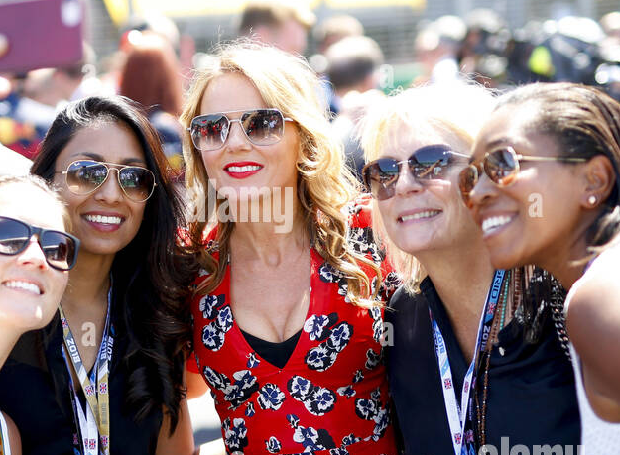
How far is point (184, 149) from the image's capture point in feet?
9.71

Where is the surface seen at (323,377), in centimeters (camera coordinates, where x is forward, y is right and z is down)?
(254, 3, 35)

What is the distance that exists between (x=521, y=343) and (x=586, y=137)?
1.67 ft

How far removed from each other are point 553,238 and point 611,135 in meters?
0.22

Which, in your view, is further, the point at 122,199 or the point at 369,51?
the point at 369,51

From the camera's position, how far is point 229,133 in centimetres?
269

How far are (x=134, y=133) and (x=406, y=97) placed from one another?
2.25ft

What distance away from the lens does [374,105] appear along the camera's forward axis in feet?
9.02

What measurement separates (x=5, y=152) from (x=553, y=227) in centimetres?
181

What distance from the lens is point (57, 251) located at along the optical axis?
2175 mm

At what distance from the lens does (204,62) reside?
2934 mm

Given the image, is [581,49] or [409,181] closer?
[409,181]

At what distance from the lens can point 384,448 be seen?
2.59 m

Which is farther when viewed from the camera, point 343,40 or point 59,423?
point 343,40

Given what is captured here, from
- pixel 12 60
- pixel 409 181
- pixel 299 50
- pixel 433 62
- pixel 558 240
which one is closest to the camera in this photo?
pixel 12 60

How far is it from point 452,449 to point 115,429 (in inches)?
31.8

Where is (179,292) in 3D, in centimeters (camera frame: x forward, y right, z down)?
(268, -33, 16)

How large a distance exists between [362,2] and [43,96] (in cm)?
1426

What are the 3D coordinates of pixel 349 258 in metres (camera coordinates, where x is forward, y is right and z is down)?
(2.71, 0.10, 0.08)

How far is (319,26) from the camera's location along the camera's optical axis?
66.2ft

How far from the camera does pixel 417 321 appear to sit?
251 cm

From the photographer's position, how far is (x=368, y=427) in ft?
8.45

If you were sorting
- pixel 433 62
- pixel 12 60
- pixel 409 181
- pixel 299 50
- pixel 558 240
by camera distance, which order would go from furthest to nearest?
pixel 433 62, pixel 299 50, pixel 409 181, pixel 558 240, pixel 12 60
